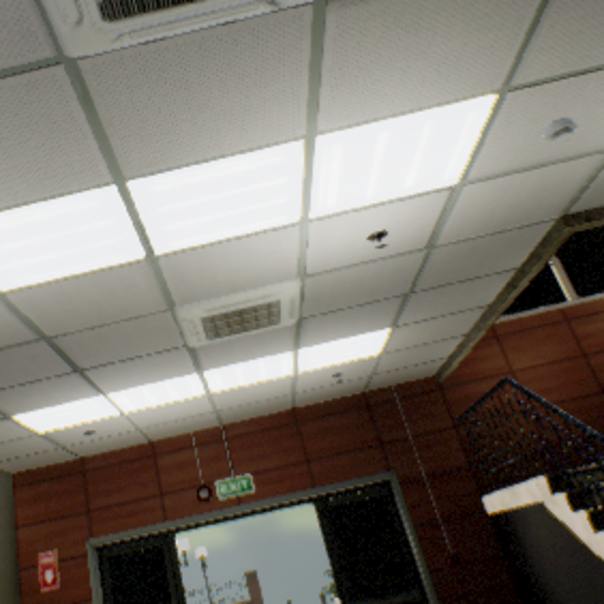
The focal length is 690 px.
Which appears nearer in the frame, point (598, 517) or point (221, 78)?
point (221, 78)

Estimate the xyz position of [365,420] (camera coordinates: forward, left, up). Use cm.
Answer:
(1008, -75, -149)

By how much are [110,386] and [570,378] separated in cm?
648

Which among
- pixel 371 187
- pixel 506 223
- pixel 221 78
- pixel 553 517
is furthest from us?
pixel 553 517

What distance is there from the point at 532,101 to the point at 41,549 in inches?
333

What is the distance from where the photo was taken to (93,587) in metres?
9.24

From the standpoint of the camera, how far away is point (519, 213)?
17.3 feet

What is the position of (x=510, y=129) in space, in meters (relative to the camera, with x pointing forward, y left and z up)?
(4.00, -1.14, 1.00)

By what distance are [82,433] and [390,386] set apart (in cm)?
427

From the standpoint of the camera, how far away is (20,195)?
10.5 ft

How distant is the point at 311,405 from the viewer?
10118 millimetres

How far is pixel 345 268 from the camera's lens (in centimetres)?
542

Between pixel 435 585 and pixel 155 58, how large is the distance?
8.41 metres

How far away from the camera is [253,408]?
940 cm

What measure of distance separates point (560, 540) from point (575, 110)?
17.4ft

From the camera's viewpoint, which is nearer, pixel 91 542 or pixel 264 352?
pixel 264 352

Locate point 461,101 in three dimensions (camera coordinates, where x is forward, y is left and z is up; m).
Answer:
(3.58, -0.80, 1.05)

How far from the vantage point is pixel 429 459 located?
9.97m

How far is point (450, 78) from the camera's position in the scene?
332cm

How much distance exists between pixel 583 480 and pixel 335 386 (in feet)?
9.52

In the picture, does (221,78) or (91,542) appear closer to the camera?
(221,78)

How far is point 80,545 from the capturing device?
9396 millimetres

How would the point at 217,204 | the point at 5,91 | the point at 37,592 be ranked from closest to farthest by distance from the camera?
the point at 5,91
the point at 217,204
the point at 37,592
